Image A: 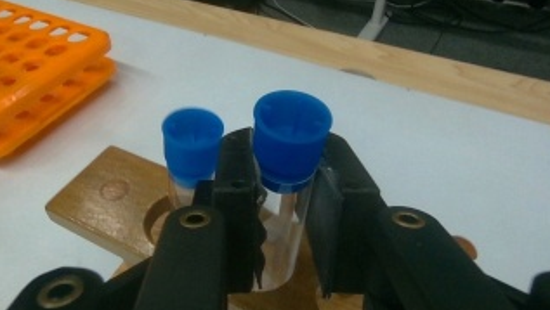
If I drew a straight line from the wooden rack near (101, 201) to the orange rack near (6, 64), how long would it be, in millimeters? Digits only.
193
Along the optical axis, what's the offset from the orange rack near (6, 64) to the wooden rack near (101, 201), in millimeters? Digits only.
-120
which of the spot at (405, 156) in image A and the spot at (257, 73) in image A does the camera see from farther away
spot at (257, 73) in image A
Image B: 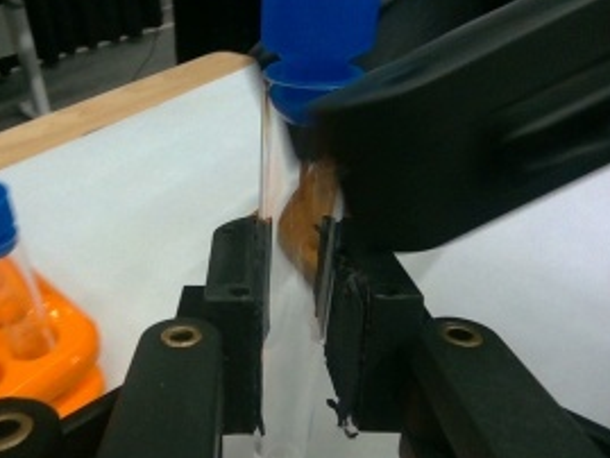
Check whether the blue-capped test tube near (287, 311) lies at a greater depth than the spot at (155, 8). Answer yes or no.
No.
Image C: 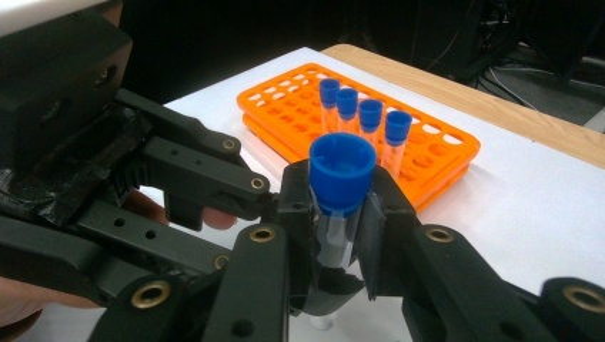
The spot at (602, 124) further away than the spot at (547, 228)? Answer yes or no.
Yes.
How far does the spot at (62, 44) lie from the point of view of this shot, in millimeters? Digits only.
88
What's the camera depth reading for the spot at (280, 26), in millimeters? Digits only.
1276
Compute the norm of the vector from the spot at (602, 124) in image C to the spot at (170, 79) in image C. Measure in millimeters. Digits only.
1646
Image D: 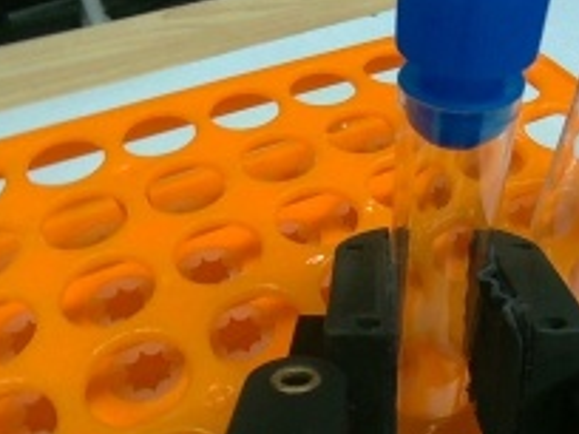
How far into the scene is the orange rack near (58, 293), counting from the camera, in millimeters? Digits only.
125
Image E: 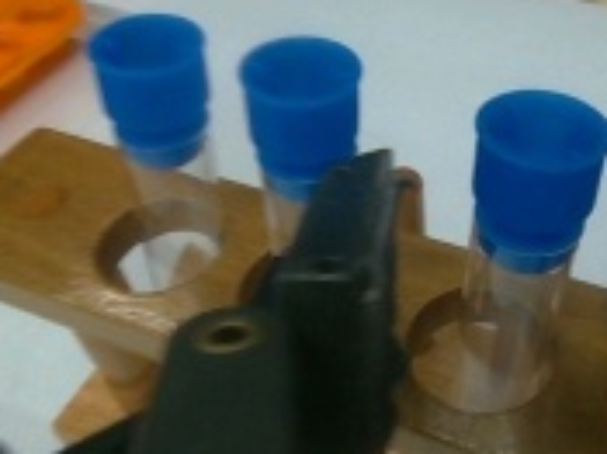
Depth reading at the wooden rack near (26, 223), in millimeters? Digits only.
147
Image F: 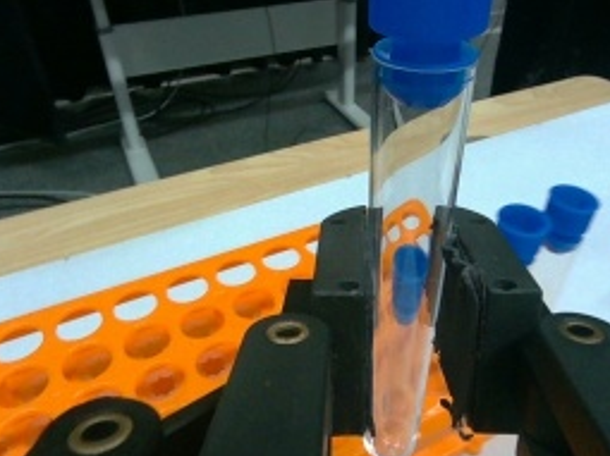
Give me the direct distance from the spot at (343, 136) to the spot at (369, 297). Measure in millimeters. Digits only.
424
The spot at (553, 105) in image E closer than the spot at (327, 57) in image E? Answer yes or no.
Yes.
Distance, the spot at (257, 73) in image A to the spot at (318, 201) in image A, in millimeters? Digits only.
260
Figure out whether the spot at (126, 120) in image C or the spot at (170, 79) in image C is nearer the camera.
spot at (126, 120) in image C
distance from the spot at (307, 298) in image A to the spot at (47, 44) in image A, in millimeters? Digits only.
275
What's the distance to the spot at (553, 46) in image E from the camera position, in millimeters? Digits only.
294
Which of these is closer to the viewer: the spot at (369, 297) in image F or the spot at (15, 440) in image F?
spot at (369, 297) in image F
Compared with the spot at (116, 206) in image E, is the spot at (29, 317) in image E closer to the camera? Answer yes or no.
No.
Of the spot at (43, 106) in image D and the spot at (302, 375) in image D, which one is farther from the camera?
spot at (43, 106) in image D
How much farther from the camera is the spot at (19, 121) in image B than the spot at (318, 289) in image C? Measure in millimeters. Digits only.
1603
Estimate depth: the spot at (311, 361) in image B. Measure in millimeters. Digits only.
90
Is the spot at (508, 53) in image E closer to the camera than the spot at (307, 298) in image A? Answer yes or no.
No.
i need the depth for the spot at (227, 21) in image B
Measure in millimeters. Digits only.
1347
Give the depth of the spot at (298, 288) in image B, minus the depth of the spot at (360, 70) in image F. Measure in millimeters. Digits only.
-2172
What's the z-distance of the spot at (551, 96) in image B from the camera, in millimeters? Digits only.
59
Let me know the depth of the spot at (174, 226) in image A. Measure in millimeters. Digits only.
66
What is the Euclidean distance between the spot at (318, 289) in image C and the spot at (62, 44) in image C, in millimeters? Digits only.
101
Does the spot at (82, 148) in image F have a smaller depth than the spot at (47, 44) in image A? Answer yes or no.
No.
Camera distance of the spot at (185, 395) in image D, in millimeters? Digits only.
106
